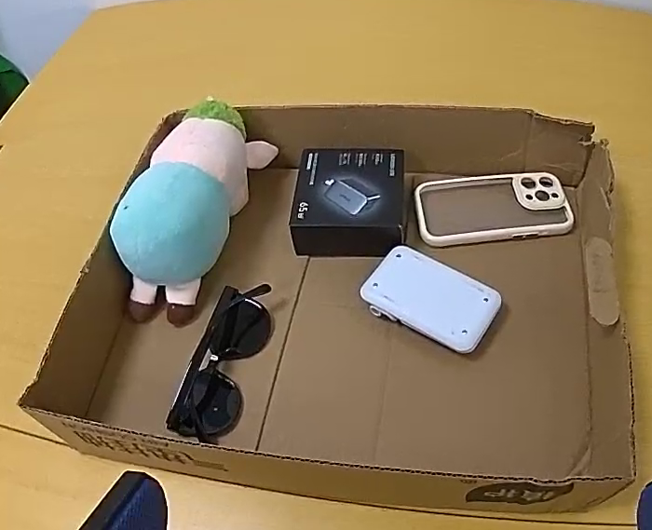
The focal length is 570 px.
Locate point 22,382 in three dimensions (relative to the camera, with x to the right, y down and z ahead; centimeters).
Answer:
(-30.7, 10.9, 50.8)

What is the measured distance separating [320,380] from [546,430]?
0.606 ft

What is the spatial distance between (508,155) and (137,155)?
0.437 m

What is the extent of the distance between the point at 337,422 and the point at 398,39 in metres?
0.546

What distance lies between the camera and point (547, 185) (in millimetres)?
540

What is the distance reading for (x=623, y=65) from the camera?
67.6cm

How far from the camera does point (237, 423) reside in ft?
1.471

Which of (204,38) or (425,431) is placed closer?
(425,431)

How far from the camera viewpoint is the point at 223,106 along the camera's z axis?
544mm

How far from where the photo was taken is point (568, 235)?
50.8cm

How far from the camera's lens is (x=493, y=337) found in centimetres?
46.0

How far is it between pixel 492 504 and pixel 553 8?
2.432 feet

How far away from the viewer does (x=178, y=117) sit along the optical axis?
23.05 inches

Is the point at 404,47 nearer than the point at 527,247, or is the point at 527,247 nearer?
the point at 527,247

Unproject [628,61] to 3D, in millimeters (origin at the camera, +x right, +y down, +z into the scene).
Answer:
(407, -293, 680)

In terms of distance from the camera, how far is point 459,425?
1.375 feet

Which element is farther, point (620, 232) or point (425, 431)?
point (620, 232)

